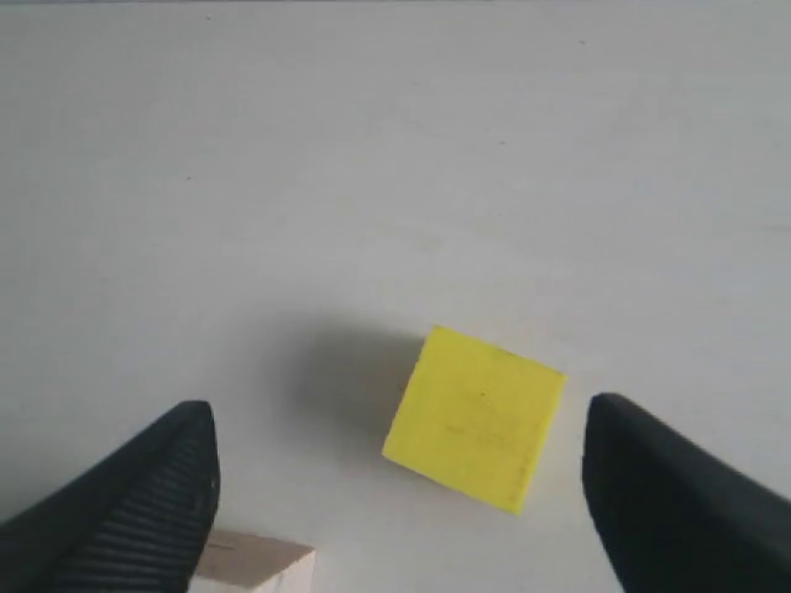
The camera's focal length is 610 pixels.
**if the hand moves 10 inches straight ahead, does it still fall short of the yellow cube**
Nope.

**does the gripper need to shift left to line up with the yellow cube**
Nope.

